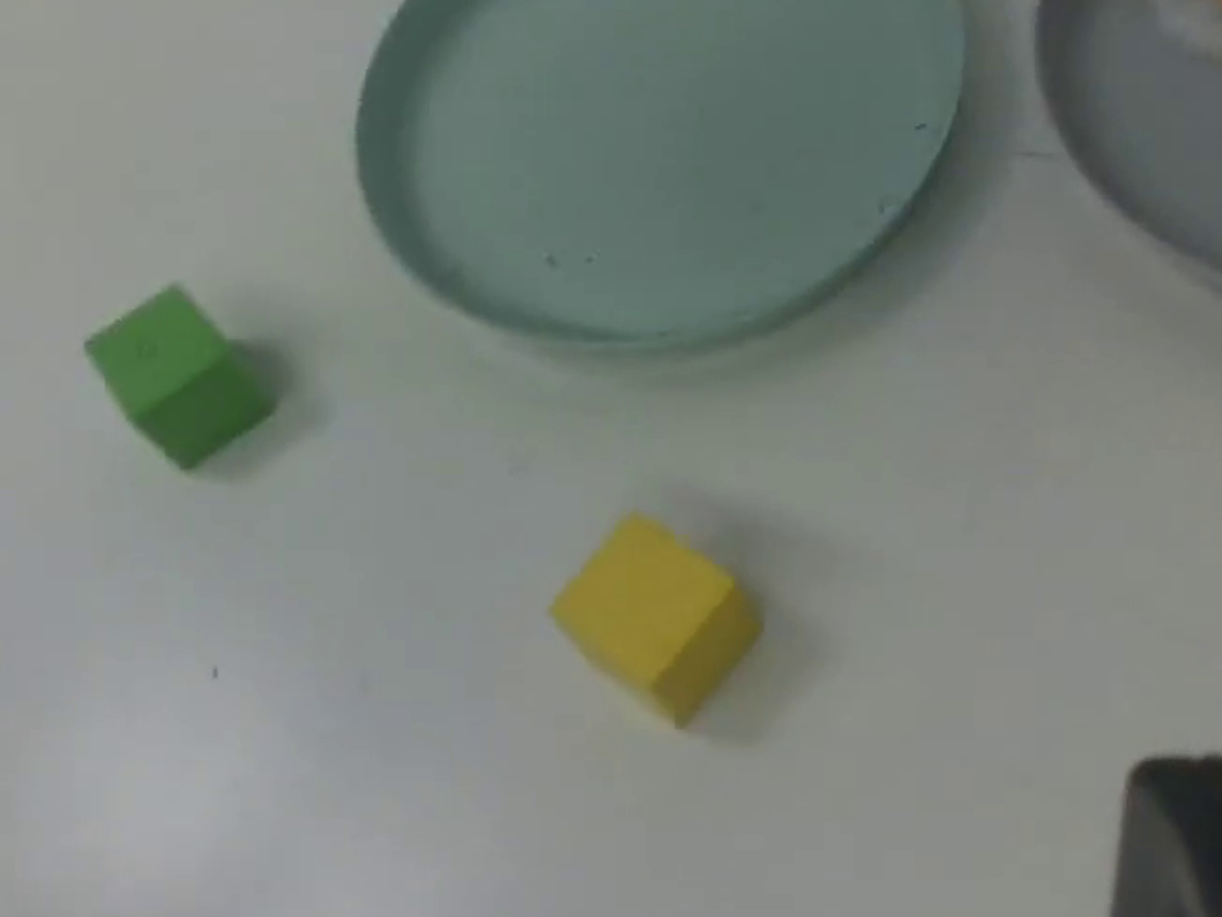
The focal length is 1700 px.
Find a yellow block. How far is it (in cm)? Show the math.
Pixel: (653, 610)
Edge pixels: (591, 560), (726, 672)
Size in the image = sqrt((726 - 591)^2 + (672 - 560)^2) = 175 px
Real size ≈ 4.6 cm
Distance from the camera = focal length * real size / size in the image = 1700 * 4.6 / 175 = 44.7 cm
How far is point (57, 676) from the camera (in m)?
0.498
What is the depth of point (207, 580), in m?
0.499
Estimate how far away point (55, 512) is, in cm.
52.5
